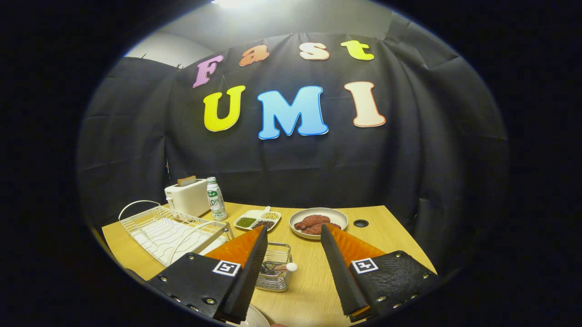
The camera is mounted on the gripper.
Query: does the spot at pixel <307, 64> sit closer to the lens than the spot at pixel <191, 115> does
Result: yes
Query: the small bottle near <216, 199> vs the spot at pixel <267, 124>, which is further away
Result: the spot at pixel <267, 124>
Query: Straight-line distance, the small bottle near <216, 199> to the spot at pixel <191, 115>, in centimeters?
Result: ~74.3 centimeters
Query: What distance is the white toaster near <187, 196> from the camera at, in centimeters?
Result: ~46.7 centimeters
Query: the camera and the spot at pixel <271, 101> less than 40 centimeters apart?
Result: no
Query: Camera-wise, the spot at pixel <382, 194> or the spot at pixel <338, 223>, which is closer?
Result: the spot at pixel <338, 223>
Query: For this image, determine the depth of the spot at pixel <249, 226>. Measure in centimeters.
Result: ~46.2 centimeters
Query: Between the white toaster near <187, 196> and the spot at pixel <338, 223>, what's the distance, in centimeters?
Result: ~57.8 centimeters
